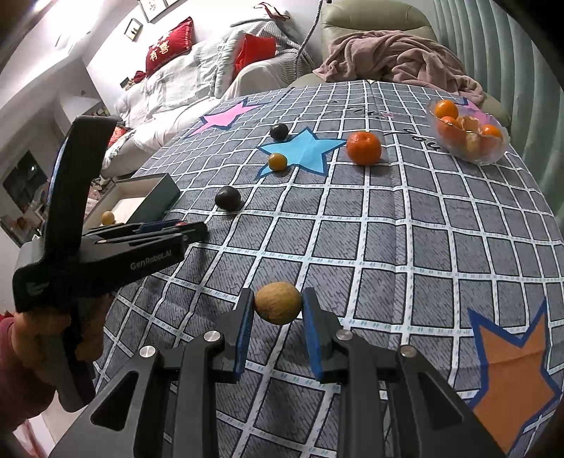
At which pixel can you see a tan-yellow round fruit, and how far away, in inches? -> x=279, y=303, 4.3 inches
